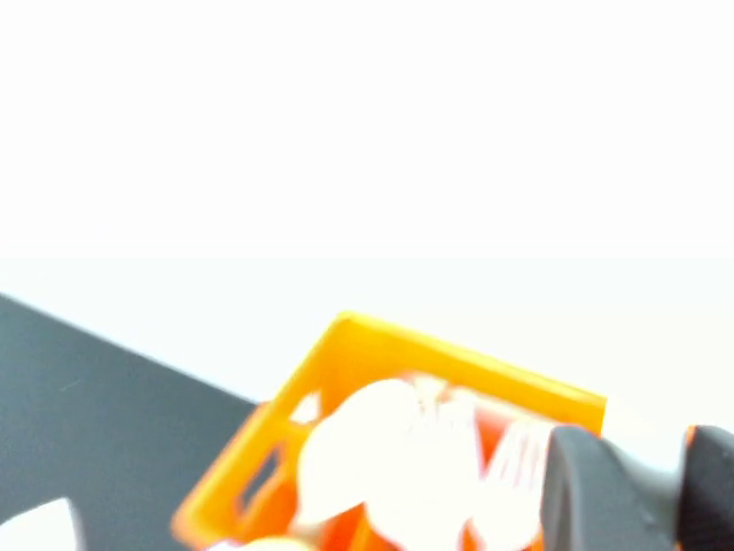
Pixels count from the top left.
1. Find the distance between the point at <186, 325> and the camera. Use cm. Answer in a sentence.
Measured from the camera, the point at <186, 325> is 55.2 cm away.
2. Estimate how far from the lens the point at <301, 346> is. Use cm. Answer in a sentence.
The point at <301, 346> sits 51.0 cm from the camera.
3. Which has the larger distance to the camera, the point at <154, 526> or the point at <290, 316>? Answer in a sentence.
Of the point at <154, 526> and the point at <290, 316>, the more remote from the camera is the point at <290, 316>.
